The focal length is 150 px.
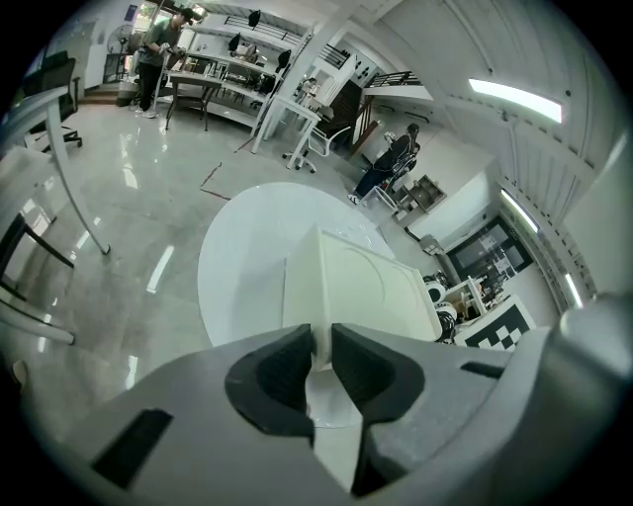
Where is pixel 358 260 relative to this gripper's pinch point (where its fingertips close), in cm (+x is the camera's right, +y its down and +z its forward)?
(3.3, -4.6, 4.2)

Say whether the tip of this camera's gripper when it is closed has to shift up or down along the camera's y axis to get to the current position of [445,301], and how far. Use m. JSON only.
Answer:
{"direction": "down", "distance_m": 0.626}

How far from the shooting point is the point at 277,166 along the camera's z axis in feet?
5.569

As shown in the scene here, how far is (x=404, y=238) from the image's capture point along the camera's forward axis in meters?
3.086

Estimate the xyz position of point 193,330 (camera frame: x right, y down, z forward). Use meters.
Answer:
(-0.585, 0.365, 0.532)

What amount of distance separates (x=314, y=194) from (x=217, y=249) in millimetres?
286

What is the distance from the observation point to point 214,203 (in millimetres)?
943

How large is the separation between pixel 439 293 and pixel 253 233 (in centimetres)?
226.1

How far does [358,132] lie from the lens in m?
4.270

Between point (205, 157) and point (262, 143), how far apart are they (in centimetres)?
105.7

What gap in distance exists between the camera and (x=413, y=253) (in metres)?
2.985

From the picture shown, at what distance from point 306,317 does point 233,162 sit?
1.765 metres

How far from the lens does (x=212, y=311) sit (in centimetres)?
13.2

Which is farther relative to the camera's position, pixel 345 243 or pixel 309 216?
pixel 309 216

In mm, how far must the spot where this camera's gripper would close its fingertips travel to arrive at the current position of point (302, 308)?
29

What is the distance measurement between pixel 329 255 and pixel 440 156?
4.744 meters

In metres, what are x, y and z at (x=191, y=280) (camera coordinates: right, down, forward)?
(-0.664, 0.143, 0.639)

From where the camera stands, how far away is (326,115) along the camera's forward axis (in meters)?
3.135

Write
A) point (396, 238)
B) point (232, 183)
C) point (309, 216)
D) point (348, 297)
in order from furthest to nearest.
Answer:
point (396, 238) → point (232, 183) → point (309, 216) → point (348, 297)

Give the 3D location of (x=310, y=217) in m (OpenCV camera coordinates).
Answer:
(-0.019, -0.076, 0.321)

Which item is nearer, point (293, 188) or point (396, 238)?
point (293, 188)

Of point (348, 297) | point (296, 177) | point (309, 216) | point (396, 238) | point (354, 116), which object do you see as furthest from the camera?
point (354, 116)

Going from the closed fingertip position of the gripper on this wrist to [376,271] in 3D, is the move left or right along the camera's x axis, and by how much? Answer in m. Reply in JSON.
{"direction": "right", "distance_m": 0.055}

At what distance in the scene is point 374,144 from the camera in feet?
15.746

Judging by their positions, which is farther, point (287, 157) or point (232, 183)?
point (287, 157)

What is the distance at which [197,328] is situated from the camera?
548 millimetres

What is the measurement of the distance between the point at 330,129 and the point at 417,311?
2.248 metres
